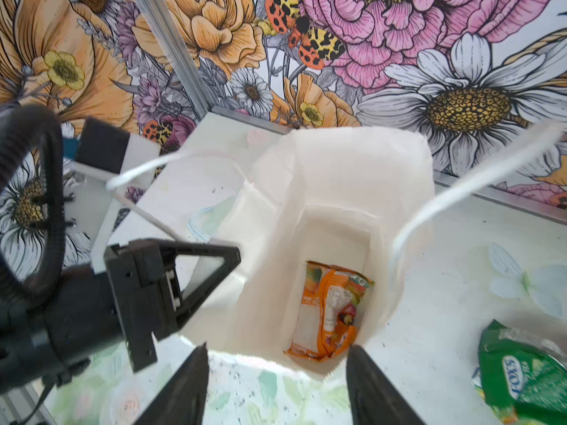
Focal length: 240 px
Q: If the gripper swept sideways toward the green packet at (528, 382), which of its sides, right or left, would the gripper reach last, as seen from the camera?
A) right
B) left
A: A) right
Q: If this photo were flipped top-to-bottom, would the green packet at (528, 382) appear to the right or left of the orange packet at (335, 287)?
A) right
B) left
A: A) right
